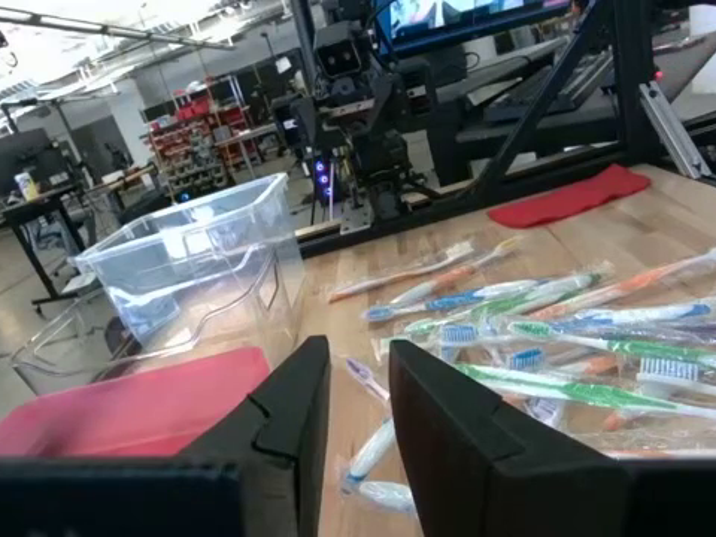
What's the range from the camera to the point at (669, 340)? A rough figure will do.
Approximately 293 mm
From this vantage point, how far off is the point at (402, 412)? A rough figure will do.
Approximately 94 mm
Is the distance from the camera to the point at (646, 36) greater than the distance to the point at (651, 427)? (Y/N)
Y
Which object, the point at (492, 443) or the point at (245, 331), has more distance to the camera?
The point at (245, 331)
Find the distance between the point at (560, 364) and the camera. A rough figure will do.
Approximately 303 mm
Estimate the real-world distance between the point at (669, 340) and the point at (651, 427). A rough figure will do.
Approximately 68 mm
